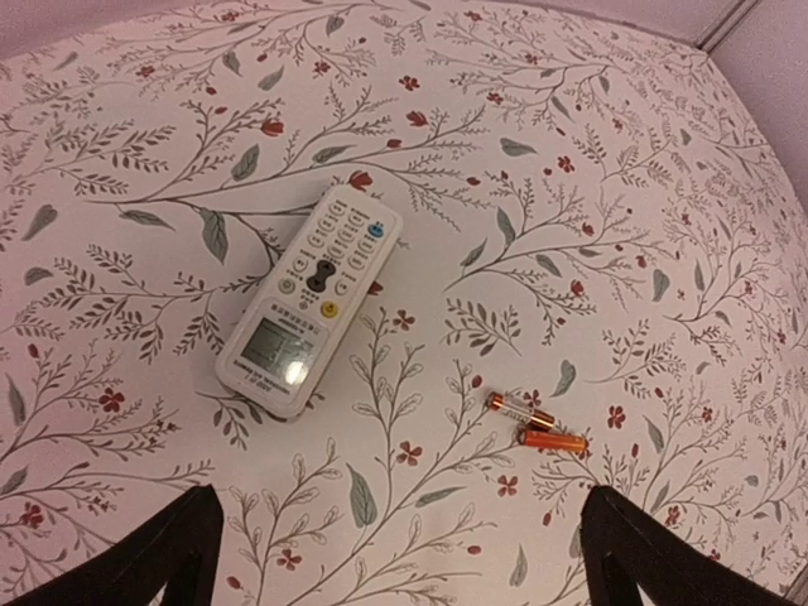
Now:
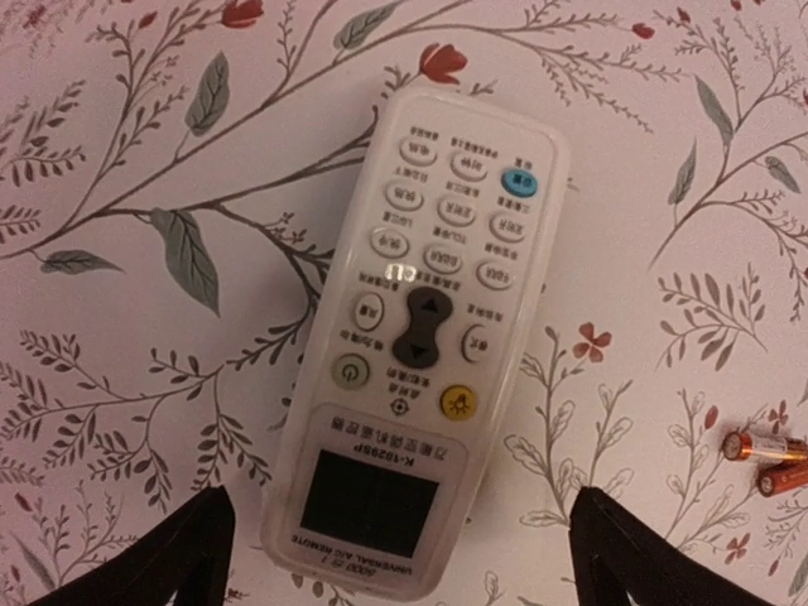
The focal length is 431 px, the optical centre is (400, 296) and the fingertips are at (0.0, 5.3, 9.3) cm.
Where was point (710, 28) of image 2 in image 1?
[520, 183]
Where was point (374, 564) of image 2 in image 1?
[271, 384]
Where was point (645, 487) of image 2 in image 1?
[430, 410]
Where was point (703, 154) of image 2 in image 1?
[490, 246]
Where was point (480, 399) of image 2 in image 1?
[338, 310]
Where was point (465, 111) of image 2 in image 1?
[361, 199]
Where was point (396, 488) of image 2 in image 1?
[292, 346]
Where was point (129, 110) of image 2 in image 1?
[200, 155]
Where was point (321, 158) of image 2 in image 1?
[293, 208]
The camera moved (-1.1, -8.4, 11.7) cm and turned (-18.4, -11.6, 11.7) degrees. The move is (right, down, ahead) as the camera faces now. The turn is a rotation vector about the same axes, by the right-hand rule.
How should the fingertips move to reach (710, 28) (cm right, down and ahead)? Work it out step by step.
Same point in image 1: (520, 183)
Lens distortion: too large to triangulate
Depth ≈ 12.1 cm
Right of the camera ≈ 12.7 cm
Down from the camera ≈ -11.0 cm
From the fingertips = (right, down, depth) - fingertips = (12.7, -11.0, 12.1) - (0.0, 5.3, 9.3) = (12.7, -16.3, 2.8) cm
Is that point where the fingertips would close? no
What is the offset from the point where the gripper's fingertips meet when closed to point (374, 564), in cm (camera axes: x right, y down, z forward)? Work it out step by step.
Same point in image 1: (271, 384)
Lens distortion: too large to triangulate
Depth ≈ 9.4 cm
Right of the camera ≈ -0.7 cm
Down from the camera ≈ 6.7 cm
From the fingertips = (right, down, depth) - fingertips = (-0.7, 6.7, 9.4) - (0.0, 5.3, 9.3) = (-0.7, 1.4, 0.1) cm
Is that point where the fingertips would close? maybe
